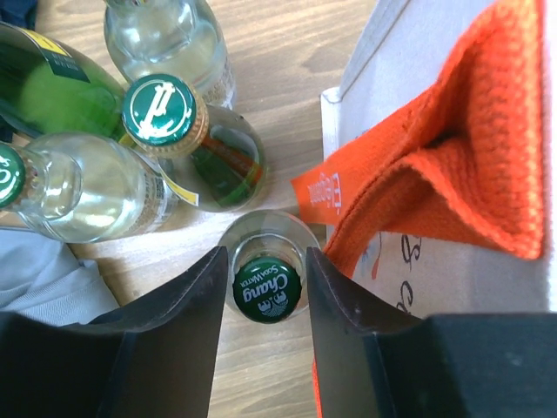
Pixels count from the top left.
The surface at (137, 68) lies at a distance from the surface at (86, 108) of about 57 millimeters.
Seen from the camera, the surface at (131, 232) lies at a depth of 226 millimeters.
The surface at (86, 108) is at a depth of 213 millimeters.
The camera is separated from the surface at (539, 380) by 30 millimeters.
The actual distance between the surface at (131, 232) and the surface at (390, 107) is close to 176 millimeters.
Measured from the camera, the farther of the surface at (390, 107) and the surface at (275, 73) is the surface at (275, 73).
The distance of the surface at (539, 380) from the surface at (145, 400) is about 60 millimeters.
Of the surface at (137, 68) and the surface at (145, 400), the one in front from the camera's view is the surface at (145, 400).
